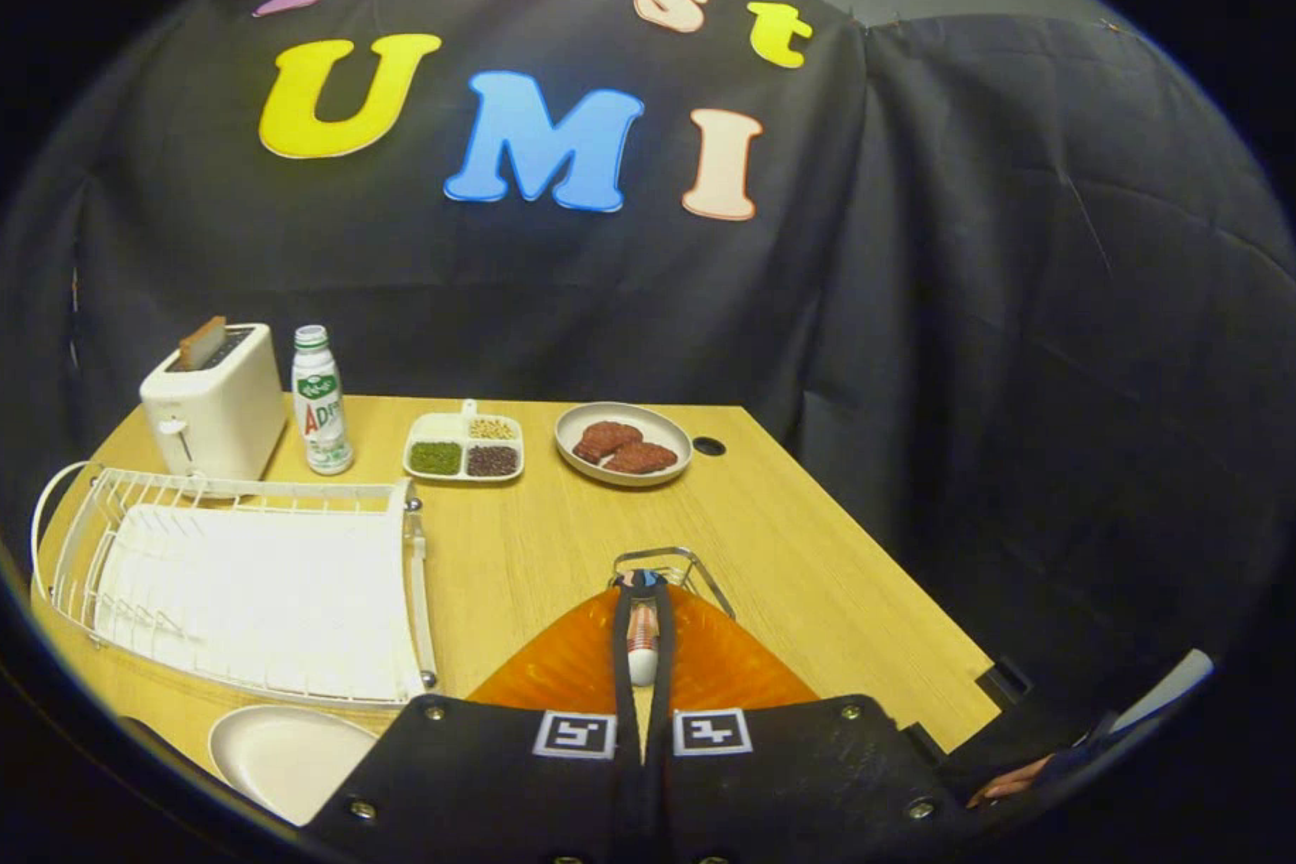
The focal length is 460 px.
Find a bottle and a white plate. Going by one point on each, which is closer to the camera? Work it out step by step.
Bottle: pixel (314, 365), depth ≈ 38.7 cm
White plate: pixel (660, 429), depth ≈ 69.0 cm
Comparison: 38.7 < 69.0
Answer: bottle
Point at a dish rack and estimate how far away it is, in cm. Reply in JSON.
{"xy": [276, 570], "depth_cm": 29.7}
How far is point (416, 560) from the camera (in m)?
0.376
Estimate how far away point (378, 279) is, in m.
0.687
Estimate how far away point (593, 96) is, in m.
0.695
